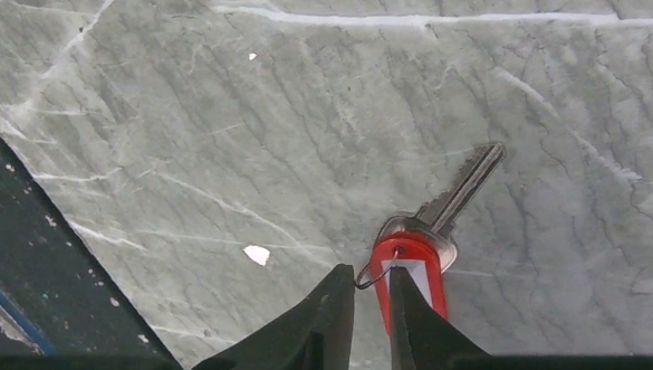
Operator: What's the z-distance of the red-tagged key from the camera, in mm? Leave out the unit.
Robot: 140
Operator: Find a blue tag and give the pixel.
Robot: no blue tag in view
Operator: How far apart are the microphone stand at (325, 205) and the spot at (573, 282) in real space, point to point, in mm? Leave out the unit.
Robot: can't see any microphone stand
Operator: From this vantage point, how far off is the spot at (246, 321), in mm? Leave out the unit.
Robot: 193
